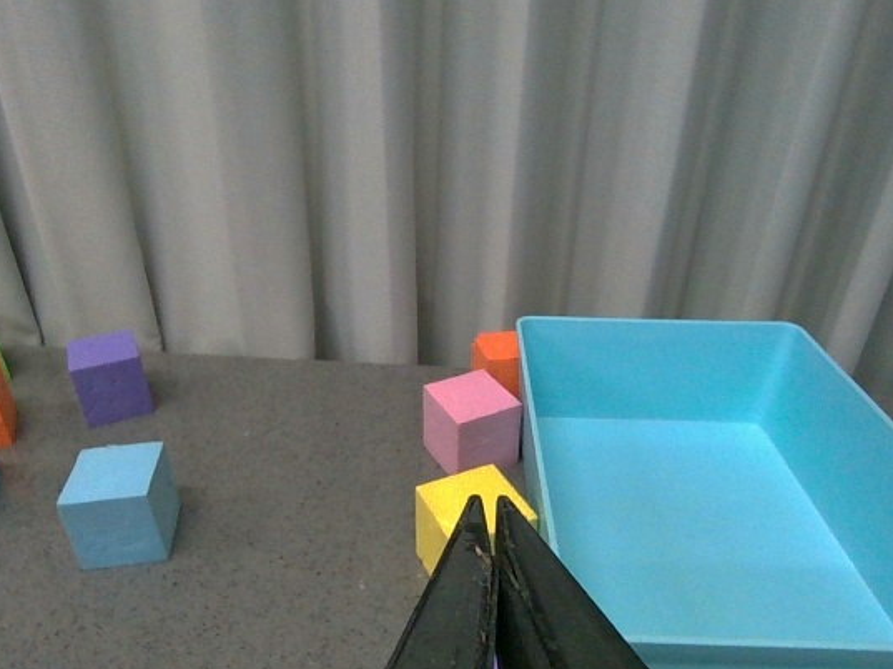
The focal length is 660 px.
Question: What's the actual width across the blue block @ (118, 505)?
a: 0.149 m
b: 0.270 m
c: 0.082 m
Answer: c

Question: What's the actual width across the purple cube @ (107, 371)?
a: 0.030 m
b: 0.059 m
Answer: b

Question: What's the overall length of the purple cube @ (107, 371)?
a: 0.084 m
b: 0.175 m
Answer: a

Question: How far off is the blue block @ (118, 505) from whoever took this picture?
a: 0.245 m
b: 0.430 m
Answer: b

